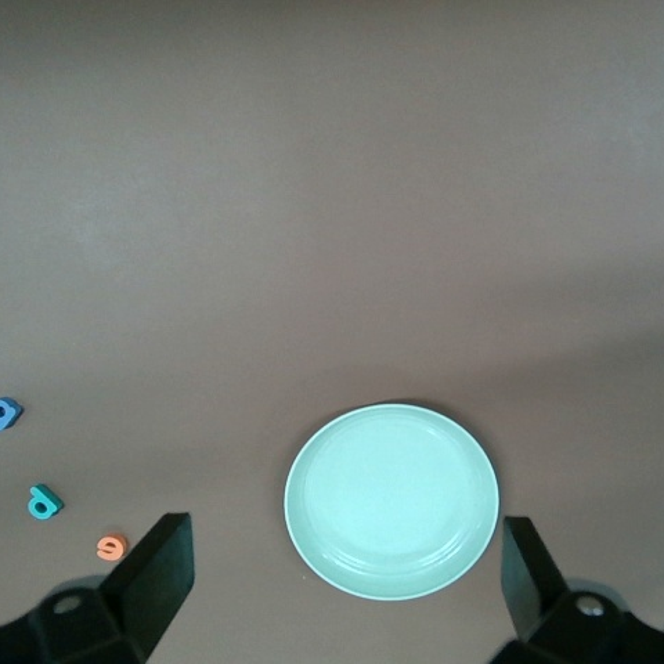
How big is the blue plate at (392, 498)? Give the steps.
Physical span: about 19.7 cm
Edges: (285, 502), (497, 502)
Span in the image = 497 - 285 = 212 px
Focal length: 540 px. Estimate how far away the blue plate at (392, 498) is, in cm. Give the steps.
Distance from the camera = focal length * physical span / span in the image = 540 * 19.7 / 212 = 50.2 cm
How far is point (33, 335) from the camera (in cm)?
48.7
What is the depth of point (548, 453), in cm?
51.0
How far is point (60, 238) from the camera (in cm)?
47.0
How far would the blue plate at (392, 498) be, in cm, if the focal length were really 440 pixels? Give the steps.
Distance from the camera = focal length * physical span / span in the image = 440 * 19.7 / 212 = 40.9 cm
